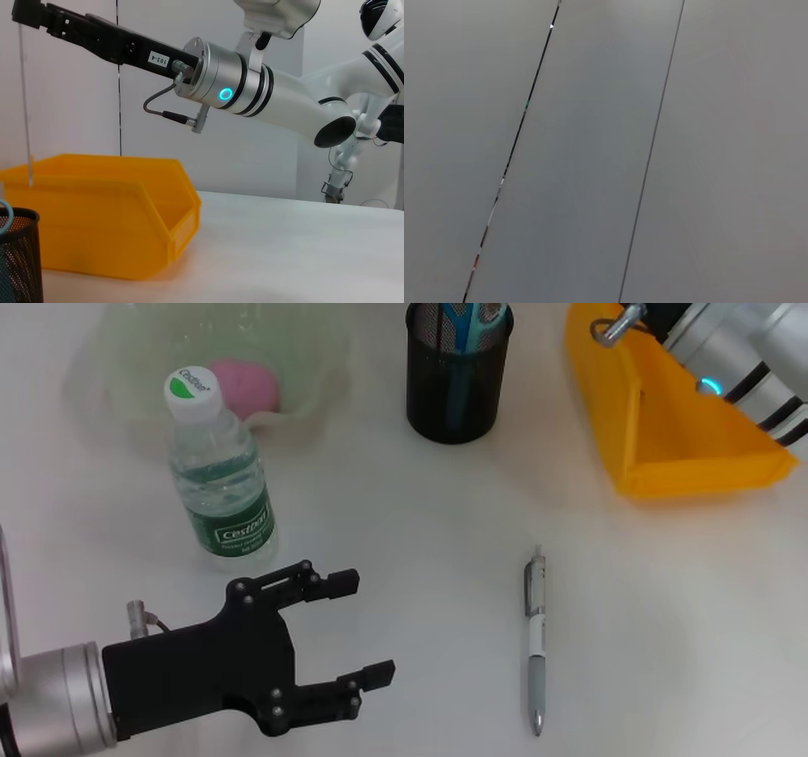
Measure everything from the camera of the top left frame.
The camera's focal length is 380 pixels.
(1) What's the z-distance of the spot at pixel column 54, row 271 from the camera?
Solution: 0.461 meters
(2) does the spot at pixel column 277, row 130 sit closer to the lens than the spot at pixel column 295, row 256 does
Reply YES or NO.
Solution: NO
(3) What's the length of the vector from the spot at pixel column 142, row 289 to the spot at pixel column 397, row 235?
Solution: 0.405 meters
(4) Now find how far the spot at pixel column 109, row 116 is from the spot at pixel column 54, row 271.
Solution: 0.439 meters
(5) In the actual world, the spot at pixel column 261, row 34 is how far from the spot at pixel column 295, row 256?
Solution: 0.295 meters
